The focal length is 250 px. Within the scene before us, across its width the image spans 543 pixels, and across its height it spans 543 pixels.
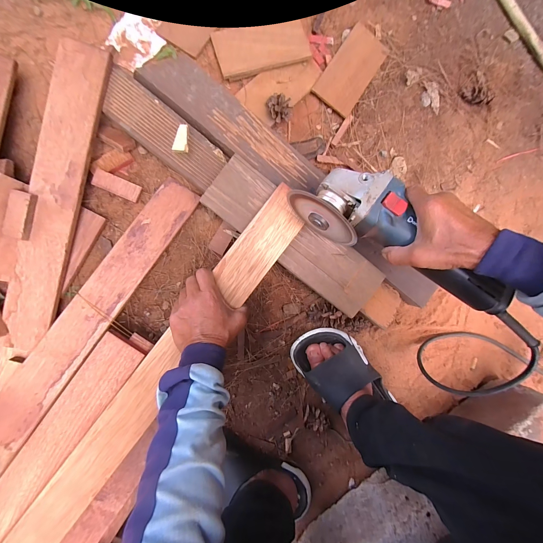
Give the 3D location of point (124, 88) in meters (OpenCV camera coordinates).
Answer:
(-0.221, -0.273, 0.368)

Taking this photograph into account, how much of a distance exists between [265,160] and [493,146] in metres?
0.46

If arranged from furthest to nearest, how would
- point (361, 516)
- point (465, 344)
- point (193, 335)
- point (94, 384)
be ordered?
1. point (465, 344)
2. point (361, 516)
3. point (94, 384)
4. point (193, 335)

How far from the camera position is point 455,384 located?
0.47 metres

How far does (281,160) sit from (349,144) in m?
0.15

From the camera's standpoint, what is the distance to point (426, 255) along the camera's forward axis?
10.37 inches

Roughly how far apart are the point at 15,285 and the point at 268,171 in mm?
413

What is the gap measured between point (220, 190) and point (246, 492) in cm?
44.7

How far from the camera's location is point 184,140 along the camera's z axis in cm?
37.2

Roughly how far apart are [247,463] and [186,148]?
1.772ft

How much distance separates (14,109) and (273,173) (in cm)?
41.7

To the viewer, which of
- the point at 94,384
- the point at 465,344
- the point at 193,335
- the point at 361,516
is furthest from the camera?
the point at 465,344

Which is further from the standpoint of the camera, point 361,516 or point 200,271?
point 361,516

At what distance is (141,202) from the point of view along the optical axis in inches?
16.25

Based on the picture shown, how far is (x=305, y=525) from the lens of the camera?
44.9cm

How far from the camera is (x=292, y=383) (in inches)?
17.79

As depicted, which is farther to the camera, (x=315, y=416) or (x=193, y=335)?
(x=315, y=416)

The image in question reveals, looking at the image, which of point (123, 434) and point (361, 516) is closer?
point (123, 434)

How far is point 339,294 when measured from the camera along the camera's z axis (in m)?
0.40

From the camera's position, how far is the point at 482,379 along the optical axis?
1.521 ft

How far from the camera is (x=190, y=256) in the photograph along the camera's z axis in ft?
1.40

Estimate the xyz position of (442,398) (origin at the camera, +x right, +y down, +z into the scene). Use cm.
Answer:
(32.8, 24.3, 47.1)

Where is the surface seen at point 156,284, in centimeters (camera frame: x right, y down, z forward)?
(-19.7, 2.3, 41.9)
